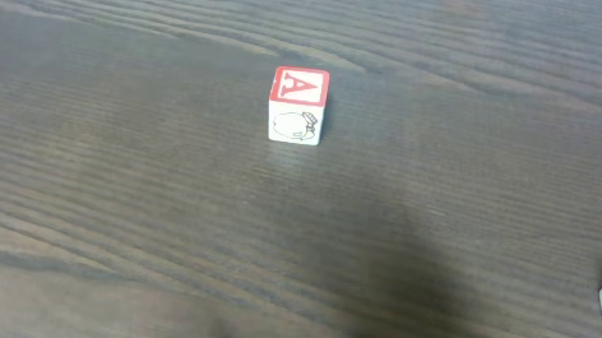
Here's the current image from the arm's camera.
### Tell me how far into the scene the block seen at (x=299, y=97) sits, measured from the camera. (Unit: millimeters) Reply in plain English.
It's roughly 224 millimeters from the lens.

### Measure the width of the block seen at (x=299, y=97) from the image. (Unit: millimeters) Reply in plain English.
The block seen at (x=299, y=97): about 30 millimeters.

